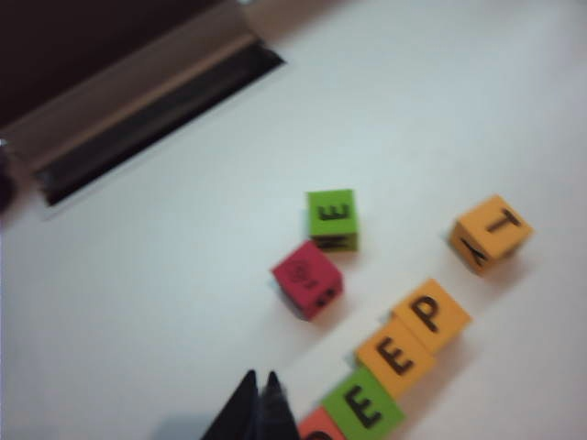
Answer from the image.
Operator: Jaw opening for the green block located at (331,208)? A rough figure will do.
Robot: 49 mm.
Operator: Jaw opening for the cube located at (306,275)? A rough figure will do.
Robot: 51 mm.
Operator: From the camera, how far is the cube located at (306,275)? A rough figure will do.
Robot: 400 mm.
Operator: When you look at this picture and think about how far things are from the camera, which would you say is nearer, the green block located at (331,208) or the yellow block located at (428,312)?
Robot: The yellow block.
